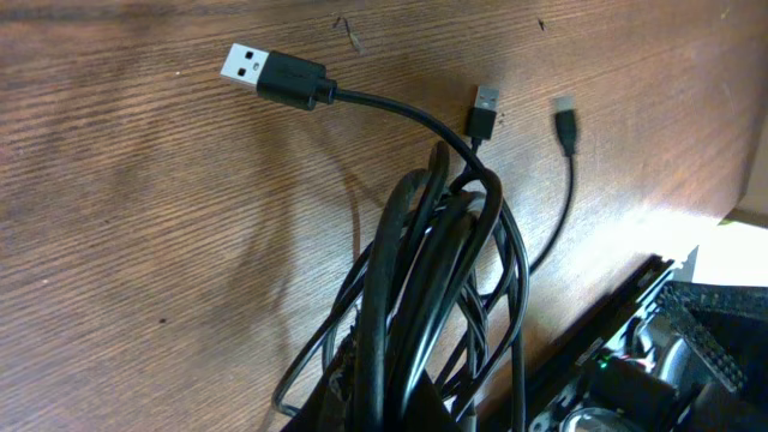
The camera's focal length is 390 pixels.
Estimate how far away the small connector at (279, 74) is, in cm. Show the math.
Physical size ≈ 1.4 cm
Endpoints: (273, 99), (285, 54)
Size in the image = √((285 - 273)² + (99 - 54)²) = 47 px
Distance from the camera = focal length × physical size / size in the image = 390 × 1.4 / 47 = 11.6 cm
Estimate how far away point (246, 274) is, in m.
0.170
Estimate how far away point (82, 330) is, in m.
0.138
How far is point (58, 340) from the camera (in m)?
0.135
